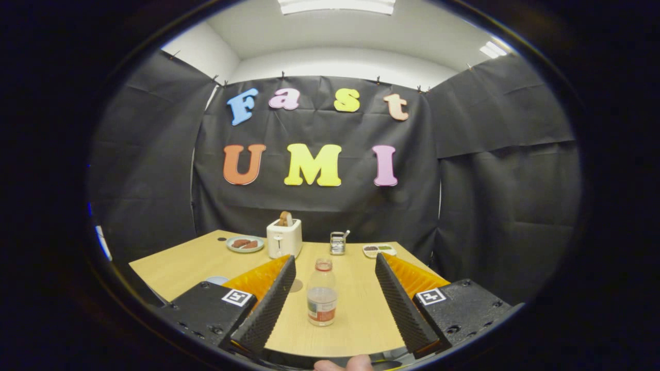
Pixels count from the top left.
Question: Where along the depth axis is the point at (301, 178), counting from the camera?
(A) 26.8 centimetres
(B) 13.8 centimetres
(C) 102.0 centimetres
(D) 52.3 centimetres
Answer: C

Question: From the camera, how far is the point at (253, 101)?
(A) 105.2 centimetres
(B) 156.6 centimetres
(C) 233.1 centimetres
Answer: A

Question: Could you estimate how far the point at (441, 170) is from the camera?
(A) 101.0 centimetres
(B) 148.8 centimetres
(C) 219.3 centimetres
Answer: A

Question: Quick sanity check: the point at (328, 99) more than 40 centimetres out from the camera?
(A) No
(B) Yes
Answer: B

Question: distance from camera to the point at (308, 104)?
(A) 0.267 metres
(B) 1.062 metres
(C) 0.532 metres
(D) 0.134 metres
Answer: B

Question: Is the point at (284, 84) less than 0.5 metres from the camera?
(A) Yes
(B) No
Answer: B

